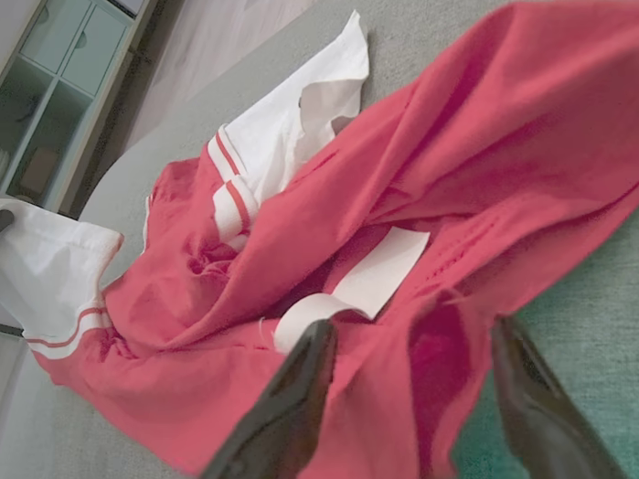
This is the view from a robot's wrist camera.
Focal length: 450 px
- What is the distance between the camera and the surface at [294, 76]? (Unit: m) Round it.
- 0.27 metres
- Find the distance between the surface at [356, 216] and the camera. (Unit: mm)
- 150 millimetres
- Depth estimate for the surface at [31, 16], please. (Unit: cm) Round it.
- 204 centimetres
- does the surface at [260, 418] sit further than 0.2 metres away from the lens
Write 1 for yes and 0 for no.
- 0
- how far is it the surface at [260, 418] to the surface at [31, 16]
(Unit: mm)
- 2406 millimetres
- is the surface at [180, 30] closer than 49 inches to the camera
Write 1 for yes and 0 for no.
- 0
